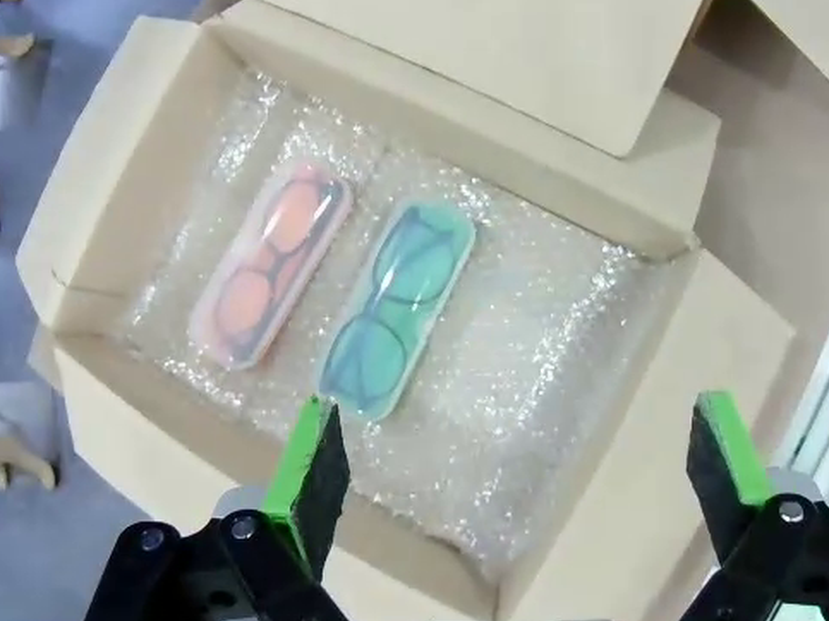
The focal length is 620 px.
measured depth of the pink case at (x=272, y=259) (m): 0.451
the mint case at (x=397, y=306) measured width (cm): 5.6
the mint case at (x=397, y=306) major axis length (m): 0.157
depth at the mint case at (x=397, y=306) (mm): 407
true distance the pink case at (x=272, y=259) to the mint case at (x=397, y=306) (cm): 11.6
